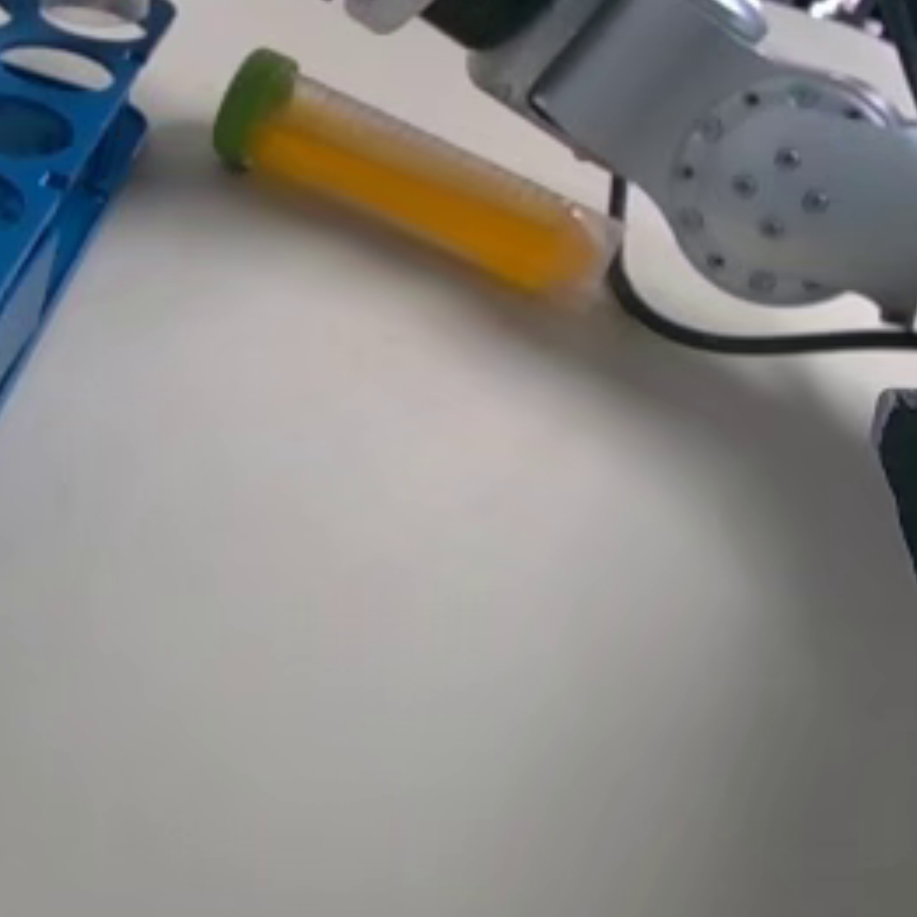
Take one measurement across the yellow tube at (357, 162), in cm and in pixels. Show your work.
Real size ≈ 11.1 cm
Edge pixels: (224, 96), (584, 276)
Size in pixels = sqrt((584 - 224)^2 + (276 - 96)^2) = 402 px
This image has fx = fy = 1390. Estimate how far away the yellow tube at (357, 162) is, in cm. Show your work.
Depth = focal length * real size / size in pixels = 1390 * 11.1 / 402 = 38.4 cm
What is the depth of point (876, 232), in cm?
32.5
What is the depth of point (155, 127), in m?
0.41
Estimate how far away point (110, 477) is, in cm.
28.0
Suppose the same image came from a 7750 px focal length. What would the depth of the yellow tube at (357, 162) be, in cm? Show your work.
Depth = focal length * real size / size in pixels = 7750 * 11.1 / 402 = 214.0 cm
